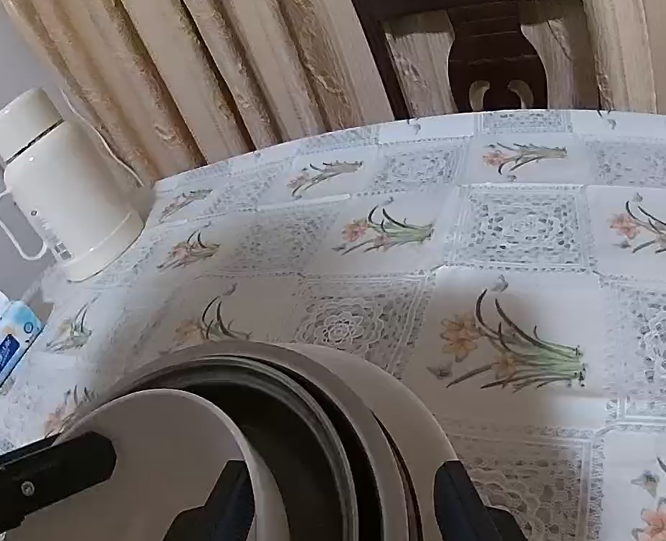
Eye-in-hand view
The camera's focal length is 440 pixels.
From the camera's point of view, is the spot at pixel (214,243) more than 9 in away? yep
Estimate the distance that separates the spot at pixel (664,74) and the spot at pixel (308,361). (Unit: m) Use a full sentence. The real-world distance between the spot at pixel (664,74) and the spot at pixel (308,361) is approximately 0.614 m.
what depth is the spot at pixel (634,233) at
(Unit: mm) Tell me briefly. The spot at pixel (634,233) sits 245 mm from the camera.
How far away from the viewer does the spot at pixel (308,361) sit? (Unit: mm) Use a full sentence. The distance from the camera to the spot at pixel (308,361) is 145 mm.
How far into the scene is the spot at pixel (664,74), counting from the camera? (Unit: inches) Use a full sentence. Seen from the camera, the spot at pixel (664,74) lies at a depth of 16.9 in.
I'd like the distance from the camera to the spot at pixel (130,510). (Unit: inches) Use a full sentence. Measured from the camera, the spot at pixel (130,510) is 5.2 in away.
